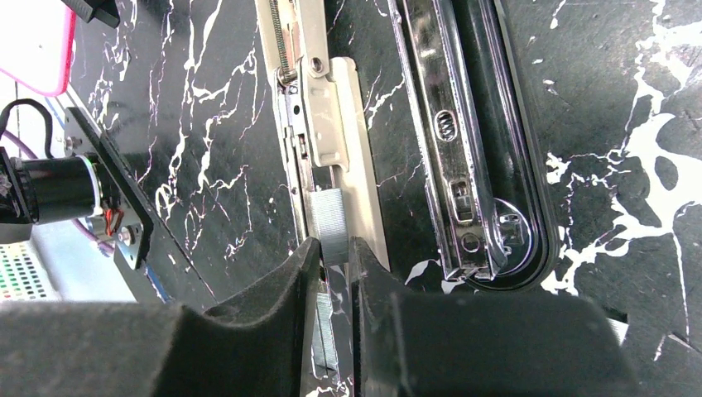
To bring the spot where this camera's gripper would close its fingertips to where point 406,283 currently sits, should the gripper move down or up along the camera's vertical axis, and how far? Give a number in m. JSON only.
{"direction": "down", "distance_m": 0.020}

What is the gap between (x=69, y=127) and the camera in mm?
398

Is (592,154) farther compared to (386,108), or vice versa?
(386,108)

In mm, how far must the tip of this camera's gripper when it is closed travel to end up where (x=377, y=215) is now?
26

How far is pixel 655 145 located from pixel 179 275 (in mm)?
330

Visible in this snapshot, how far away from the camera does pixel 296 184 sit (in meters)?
0.16

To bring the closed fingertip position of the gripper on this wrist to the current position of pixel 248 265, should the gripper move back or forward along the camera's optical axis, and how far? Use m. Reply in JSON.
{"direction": "forward", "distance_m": 0.092}

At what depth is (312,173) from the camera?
5.97 inches

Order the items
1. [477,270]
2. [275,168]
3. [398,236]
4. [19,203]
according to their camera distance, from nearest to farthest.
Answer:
[477,270] < [398,236] < [275,168] < [19,203]

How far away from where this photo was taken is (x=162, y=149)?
0.935ft

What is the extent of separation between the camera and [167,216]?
301 millimetres

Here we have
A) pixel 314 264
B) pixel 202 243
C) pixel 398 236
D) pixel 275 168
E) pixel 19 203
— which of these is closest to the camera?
pixel 314 264

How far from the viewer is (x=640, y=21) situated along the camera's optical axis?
100 mm

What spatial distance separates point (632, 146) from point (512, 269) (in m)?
0.05

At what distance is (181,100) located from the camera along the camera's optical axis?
255 millimetres

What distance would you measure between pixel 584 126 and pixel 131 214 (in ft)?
1.20

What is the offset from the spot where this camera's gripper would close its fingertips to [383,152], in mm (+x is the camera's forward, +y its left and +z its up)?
(10, -22, 40)

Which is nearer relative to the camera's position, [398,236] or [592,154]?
[592,154]

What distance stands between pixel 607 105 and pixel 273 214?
0.17 meters

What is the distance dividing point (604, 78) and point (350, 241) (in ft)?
0.33

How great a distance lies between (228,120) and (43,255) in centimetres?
62.9

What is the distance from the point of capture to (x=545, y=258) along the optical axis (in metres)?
0.12

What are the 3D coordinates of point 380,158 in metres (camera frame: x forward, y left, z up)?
(0.161, -0.013, 0.020)

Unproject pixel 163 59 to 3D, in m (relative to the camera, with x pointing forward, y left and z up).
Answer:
(0.261, 0.138, 0.105)

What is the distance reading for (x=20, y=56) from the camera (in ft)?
0.95

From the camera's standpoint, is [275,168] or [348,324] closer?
[348,324]

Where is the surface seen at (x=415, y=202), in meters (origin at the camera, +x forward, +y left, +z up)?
(0.155, -0.027, 0.000)
